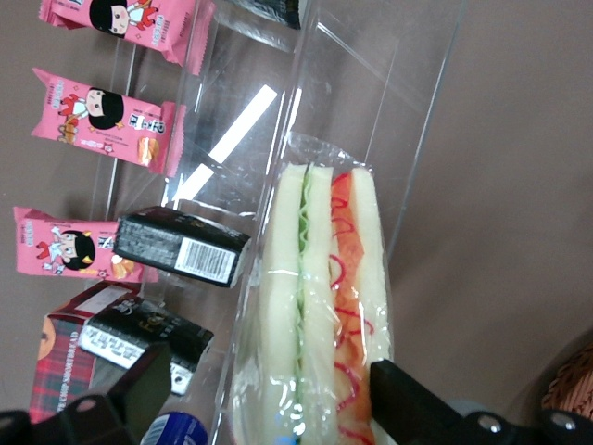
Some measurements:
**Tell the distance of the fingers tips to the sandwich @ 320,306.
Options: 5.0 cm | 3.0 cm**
3.0 cm

